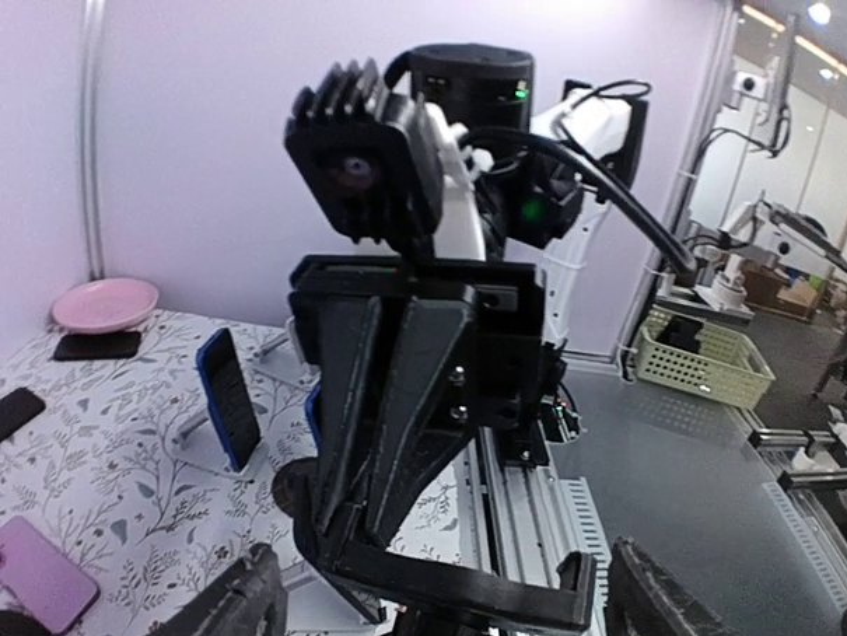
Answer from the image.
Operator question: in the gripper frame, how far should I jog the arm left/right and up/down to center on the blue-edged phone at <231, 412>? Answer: left 8.8 inches; down 7.5 inches
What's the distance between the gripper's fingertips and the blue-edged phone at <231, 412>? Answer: approx. 17.0 inches
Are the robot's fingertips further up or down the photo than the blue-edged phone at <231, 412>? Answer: down
